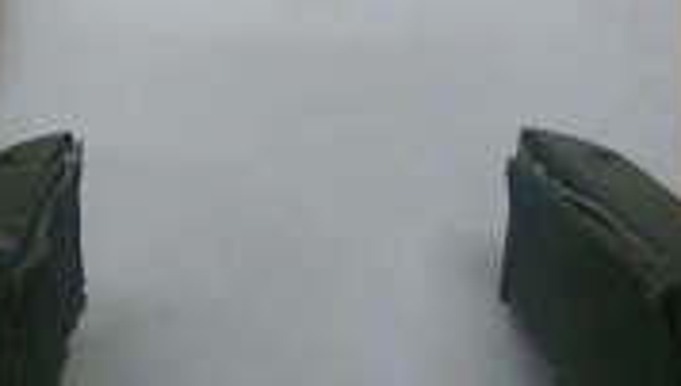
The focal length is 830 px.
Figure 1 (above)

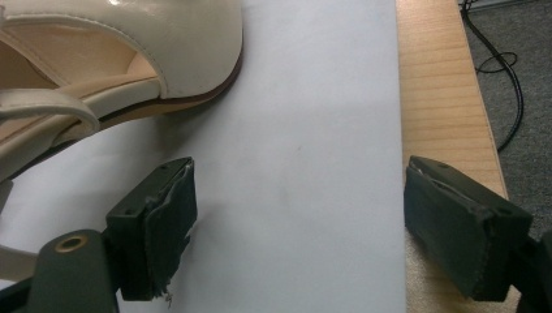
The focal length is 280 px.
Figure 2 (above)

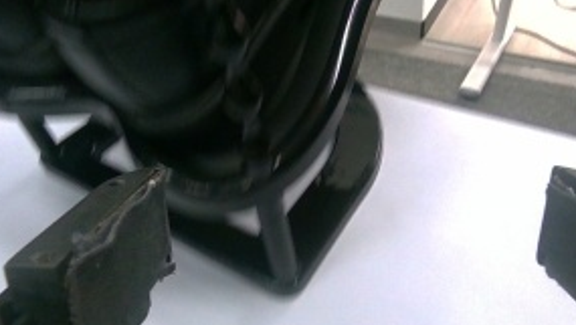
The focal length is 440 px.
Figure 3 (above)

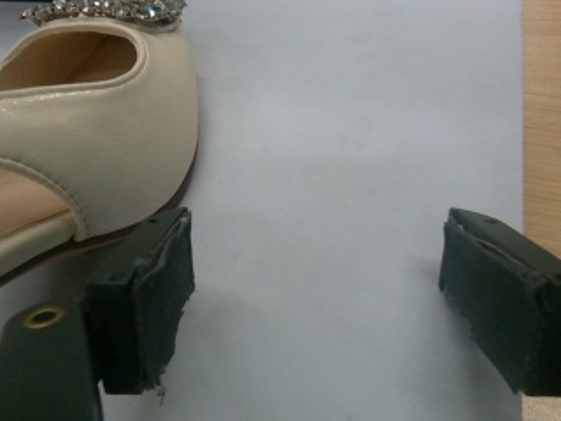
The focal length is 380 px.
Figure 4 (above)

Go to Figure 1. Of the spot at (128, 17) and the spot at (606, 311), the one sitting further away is the spot at (128, 17).
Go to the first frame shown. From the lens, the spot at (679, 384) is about 7 centimeters away.
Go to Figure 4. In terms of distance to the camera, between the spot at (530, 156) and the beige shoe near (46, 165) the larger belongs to the spot at (530, 156).
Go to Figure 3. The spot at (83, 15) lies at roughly 17 centimeters from the camera.
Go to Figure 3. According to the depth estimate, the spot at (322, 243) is 29 centimeters from the camera.
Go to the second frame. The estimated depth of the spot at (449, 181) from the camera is 7 centimeters.
